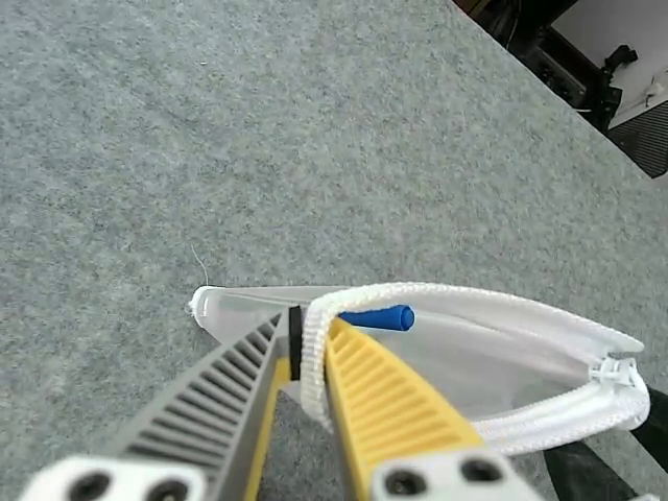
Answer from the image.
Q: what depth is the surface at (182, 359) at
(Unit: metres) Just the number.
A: 0.285
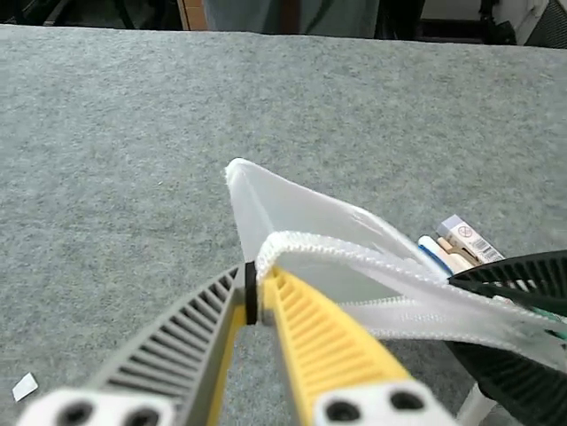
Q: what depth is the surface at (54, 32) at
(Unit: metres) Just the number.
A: 0.479
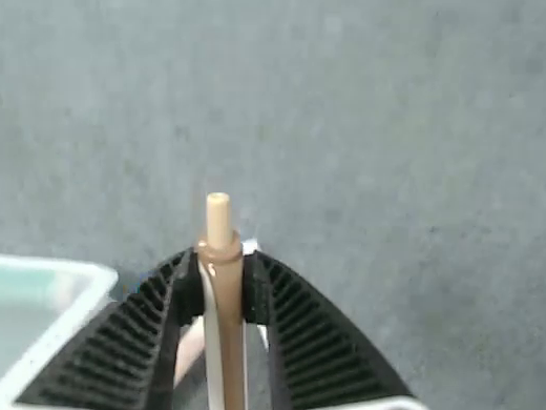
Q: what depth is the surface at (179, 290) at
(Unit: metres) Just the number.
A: 0.116
